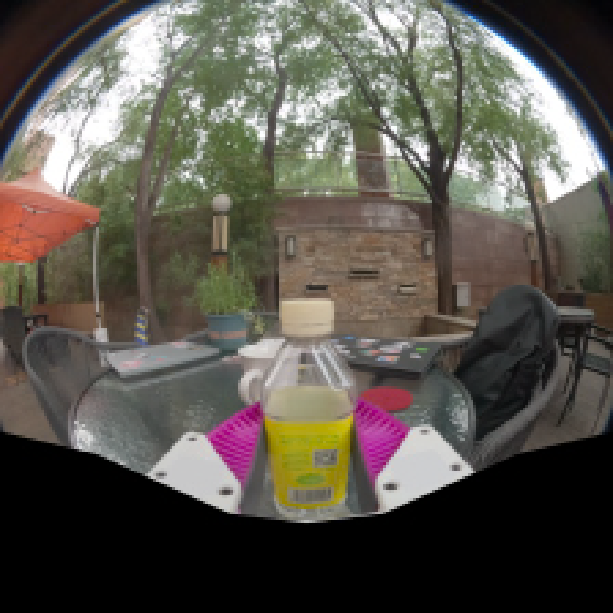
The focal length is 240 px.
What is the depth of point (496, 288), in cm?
352.4
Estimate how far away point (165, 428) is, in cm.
24.7
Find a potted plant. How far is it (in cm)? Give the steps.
Location: (225, 296)
Opposite edges: (203, 314), (255, 296)
Size in the image = √((255 − 203)² + (314 − 296)²) = 55 px
Actual size ≈ 17.8 cm
Distance = focal length × actual size ÷ size in the image = 240 × 17.8 ÷ 55 = 77.7 cm
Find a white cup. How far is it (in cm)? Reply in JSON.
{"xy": [255, 359], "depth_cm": 31.2}
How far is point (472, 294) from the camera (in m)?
3.510
